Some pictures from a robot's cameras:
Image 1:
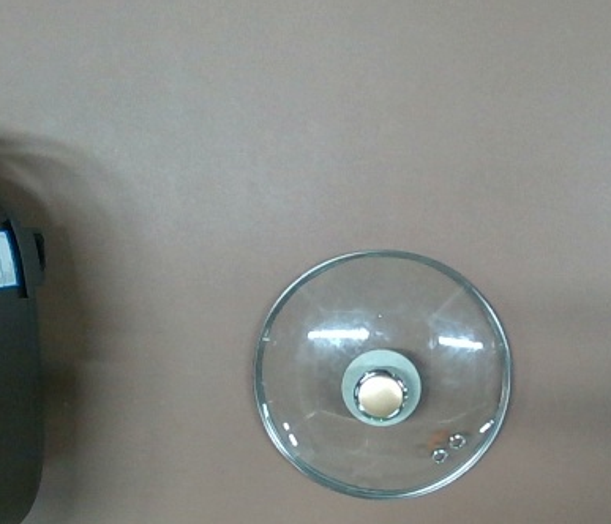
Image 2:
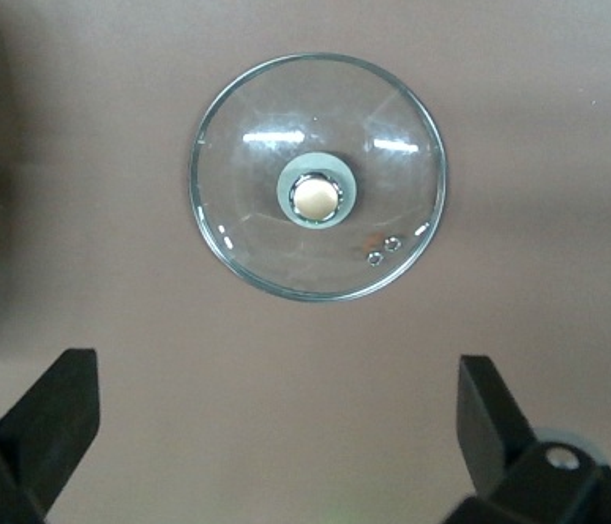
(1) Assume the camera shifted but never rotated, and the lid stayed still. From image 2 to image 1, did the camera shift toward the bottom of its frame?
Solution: no
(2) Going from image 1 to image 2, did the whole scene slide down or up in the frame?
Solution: up
